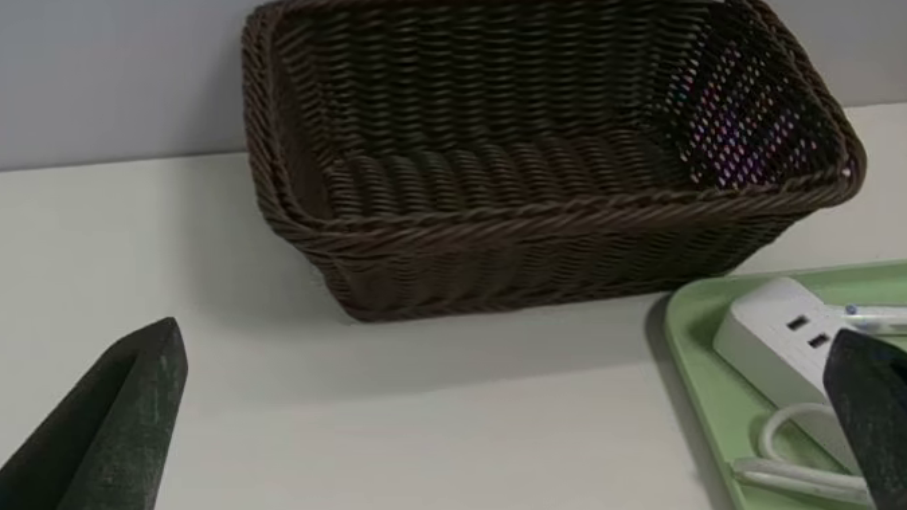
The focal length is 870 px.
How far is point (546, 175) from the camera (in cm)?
53.6
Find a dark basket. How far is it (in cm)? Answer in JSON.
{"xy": [540, 140], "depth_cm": 55.8}
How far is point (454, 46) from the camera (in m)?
0.510
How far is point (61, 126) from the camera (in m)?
0.530
